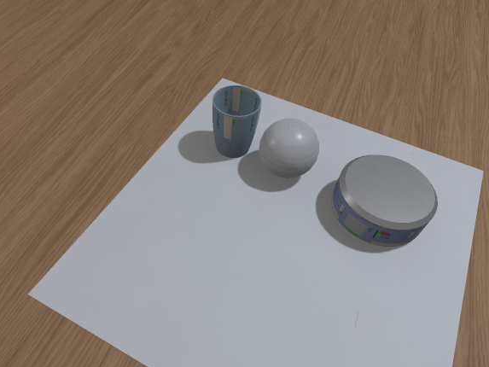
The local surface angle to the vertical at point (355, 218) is 1°.
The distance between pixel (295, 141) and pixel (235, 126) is 6 cm.
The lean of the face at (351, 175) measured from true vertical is 90°.
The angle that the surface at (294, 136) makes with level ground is 24°.
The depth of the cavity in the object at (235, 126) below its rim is 6 cm.
